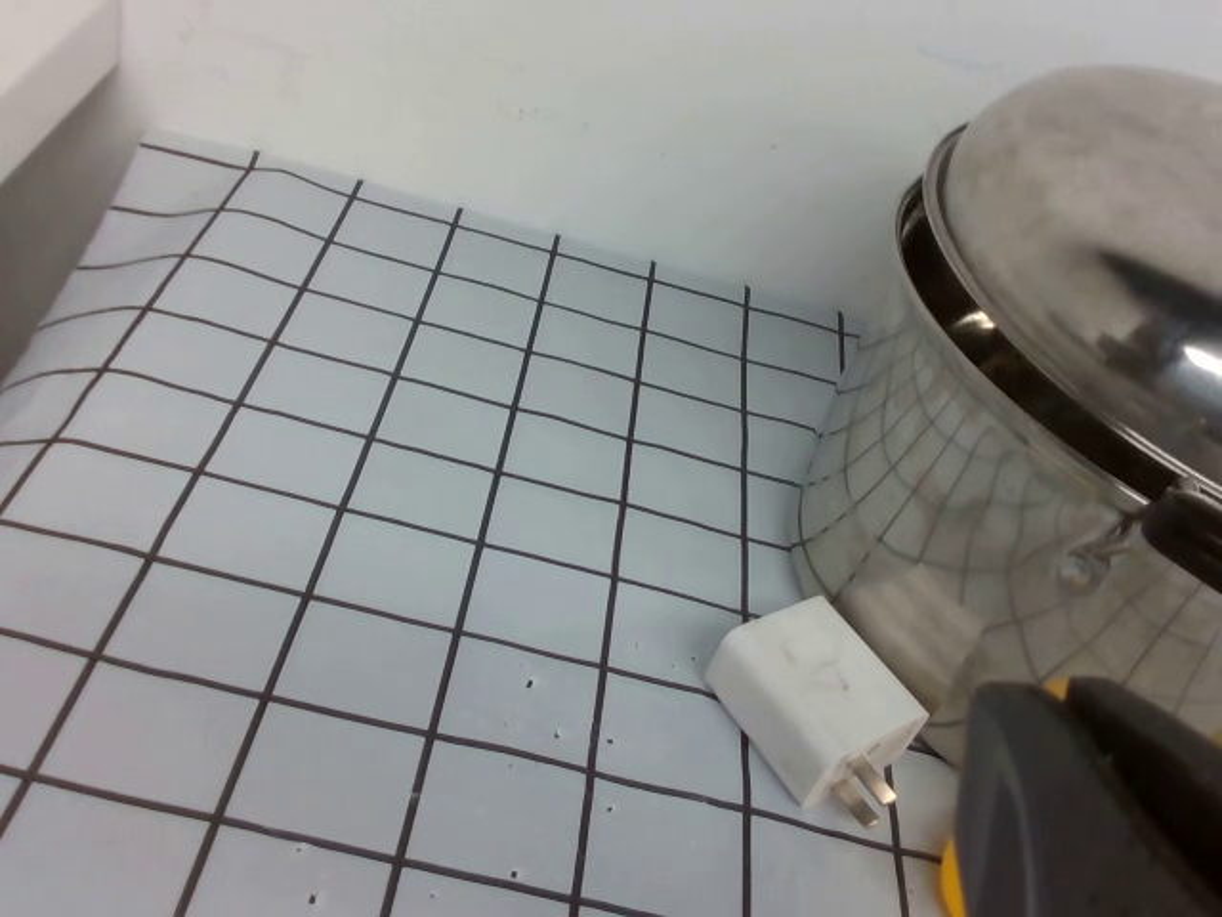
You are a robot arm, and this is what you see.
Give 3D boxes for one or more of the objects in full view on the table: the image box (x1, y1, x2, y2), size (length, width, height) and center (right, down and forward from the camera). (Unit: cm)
1. white power adapter: [706, 598, 928, 827]; [6.3, 4.5, 2.5]; [6.5, 8.0, 36.3] cm

